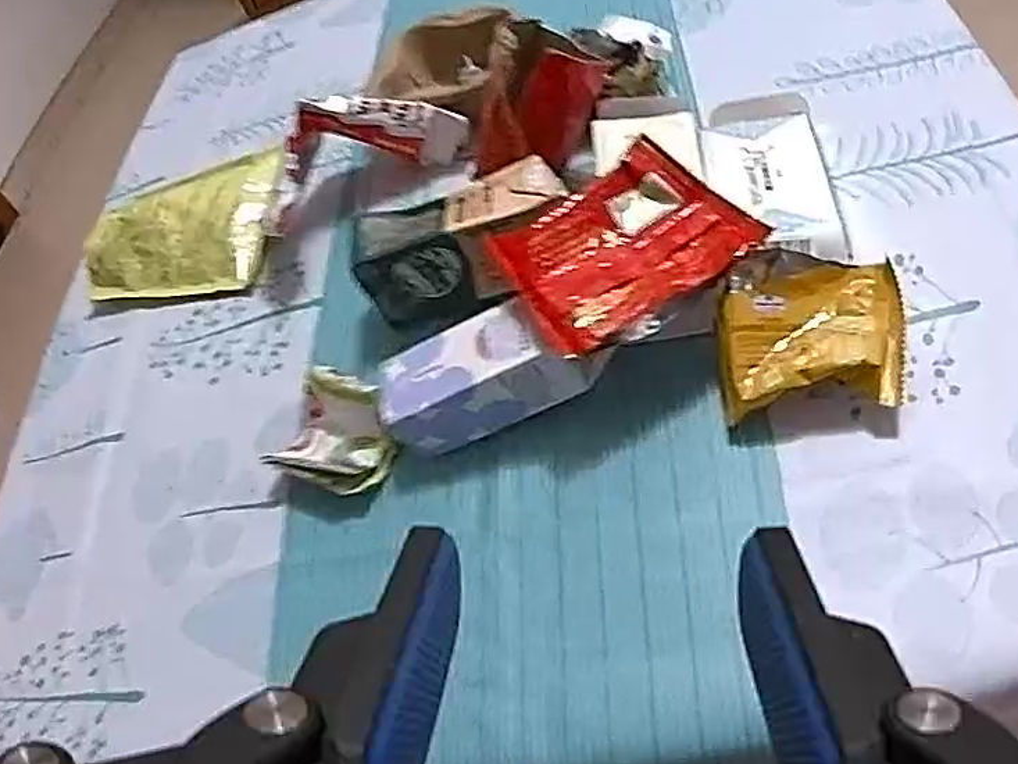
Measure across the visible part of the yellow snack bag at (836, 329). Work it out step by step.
Actual size ≈ 7.6 cm
Opposite edges: (719, 342), (903, 322)
Size in pixels = √((903 - 719)² + (342 - 322)²) = 185 px
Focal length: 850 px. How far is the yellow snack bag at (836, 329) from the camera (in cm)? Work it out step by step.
Distance from the camera = focal length · actual size / size in pixels = 850 · 7.6 / 185 = 34.9 cm
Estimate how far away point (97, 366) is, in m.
0.48
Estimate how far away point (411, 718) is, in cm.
8.9
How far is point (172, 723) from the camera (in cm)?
32.1
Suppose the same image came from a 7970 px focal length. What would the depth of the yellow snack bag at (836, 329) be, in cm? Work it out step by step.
Distance from the camera = focal length · actual size / size in pixels = 7970 · 7.6 / 185 = 327.4 cm
